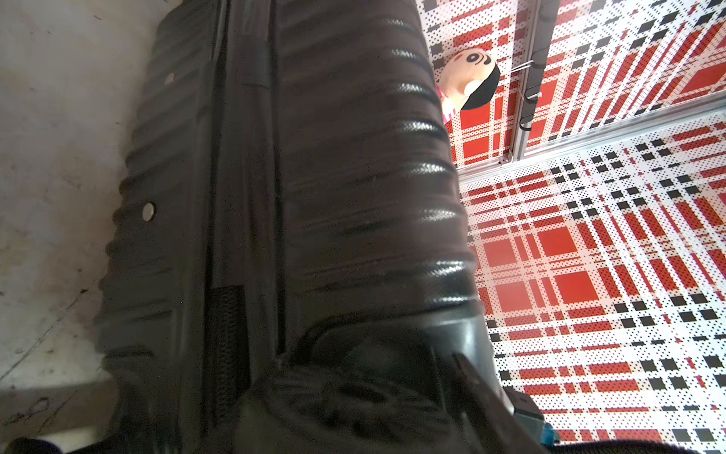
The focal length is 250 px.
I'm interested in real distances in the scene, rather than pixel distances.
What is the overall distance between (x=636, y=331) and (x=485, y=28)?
2.192ft

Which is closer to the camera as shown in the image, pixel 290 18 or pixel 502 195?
pixel 290 18

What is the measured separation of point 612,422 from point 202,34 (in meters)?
0.858

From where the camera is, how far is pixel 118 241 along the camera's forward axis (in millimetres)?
165

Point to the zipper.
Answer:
(229, 338)

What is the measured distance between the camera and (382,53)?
129 mm

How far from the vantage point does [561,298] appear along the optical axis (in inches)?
24.33

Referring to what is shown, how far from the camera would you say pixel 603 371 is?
54.3 centimetres

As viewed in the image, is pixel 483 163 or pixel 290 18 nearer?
pixel 290 18

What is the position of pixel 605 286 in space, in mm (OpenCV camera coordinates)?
(561, 137, 594)

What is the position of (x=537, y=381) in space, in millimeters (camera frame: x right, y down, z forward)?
(389, 334, 576)

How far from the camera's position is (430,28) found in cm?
47.0

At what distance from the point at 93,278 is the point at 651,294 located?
0.902 m

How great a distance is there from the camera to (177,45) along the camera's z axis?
0.200m

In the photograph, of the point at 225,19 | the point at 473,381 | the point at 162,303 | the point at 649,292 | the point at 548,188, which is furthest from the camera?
the point at 548,188

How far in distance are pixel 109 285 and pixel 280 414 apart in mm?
160

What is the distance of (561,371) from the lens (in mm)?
567

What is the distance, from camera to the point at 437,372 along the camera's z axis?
0.092 m
